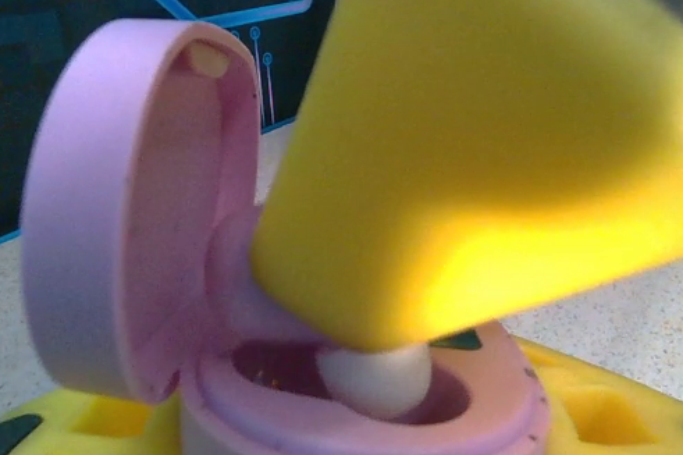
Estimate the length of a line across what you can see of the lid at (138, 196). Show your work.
Real size ≈ 3.5 cm
Opposite edges: (108, 393), (166, 21)
Size in pixels = sqrt((166 - 108)^2 + (393 - 21)^2) = 376 px
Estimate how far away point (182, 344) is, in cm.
6.0
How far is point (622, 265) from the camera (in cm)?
3.6
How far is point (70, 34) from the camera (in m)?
0.53
